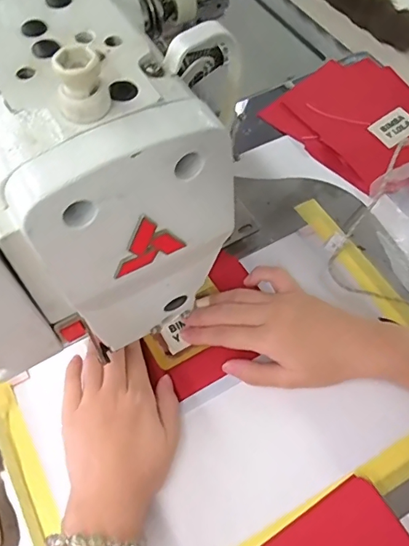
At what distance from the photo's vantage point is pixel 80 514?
11.87 inches

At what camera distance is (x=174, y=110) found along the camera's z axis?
7.34 inches

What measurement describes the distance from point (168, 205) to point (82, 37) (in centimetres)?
8.5

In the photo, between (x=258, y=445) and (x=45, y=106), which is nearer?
(x=45, y=106)

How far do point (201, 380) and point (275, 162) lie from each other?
0.256 meters

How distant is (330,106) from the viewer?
548mm

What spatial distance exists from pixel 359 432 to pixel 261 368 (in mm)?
85

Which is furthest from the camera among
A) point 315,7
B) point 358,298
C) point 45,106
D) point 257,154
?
point 315,7

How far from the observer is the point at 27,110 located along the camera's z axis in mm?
182

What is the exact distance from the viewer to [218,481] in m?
0.361

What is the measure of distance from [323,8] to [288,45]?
109 millimetres

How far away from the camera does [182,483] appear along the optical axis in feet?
1.169

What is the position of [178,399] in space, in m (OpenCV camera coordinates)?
(-0.021, 0.103, 0.380)

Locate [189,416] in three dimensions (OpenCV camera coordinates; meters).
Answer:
(-0.012, 0.116, 0.379)

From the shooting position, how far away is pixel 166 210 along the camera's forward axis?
0.684 feet

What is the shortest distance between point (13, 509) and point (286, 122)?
46.2 cm

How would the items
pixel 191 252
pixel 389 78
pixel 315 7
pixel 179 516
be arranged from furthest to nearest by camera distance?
1. pixel 315 7
2. pixel 389 78
3. pixel 179 516
4. pixel 191 252

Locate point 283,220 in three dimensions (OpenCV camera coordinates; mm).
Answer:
(79, -53, 473)

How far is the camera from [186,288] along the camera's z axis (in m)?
0.306

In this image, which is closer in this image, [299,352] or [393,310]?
[299,352]

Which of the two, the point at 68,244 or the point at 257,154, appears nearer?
the point at 68,244

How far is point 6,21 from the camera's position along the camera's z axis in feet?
0.676

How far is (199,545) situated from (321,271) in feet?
0.815
